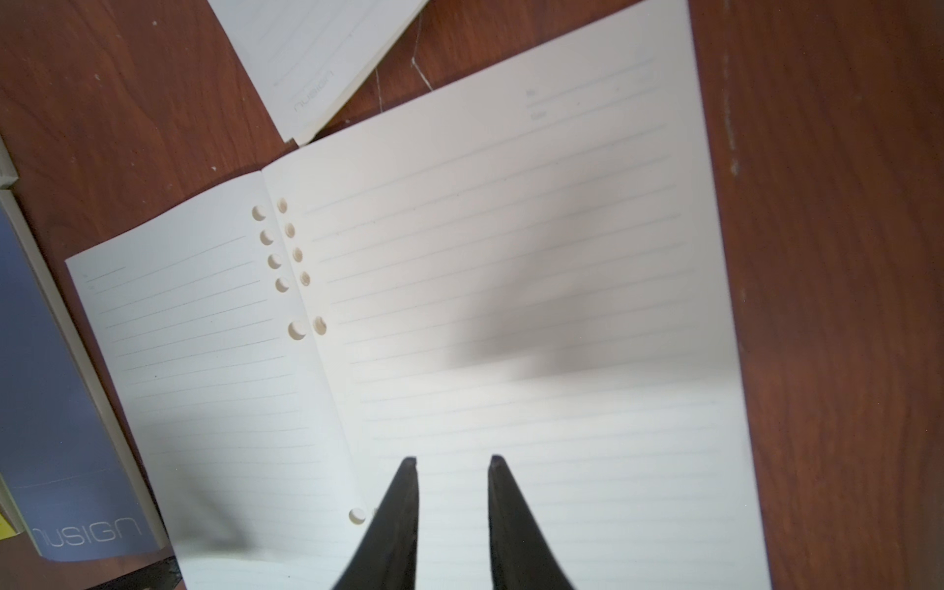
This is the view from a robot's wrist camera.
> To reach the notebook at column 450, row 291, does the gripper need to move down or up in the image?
up
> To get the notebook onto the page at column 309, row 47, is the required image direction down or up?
up
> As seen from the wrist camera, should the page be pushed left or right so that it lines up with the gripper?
right
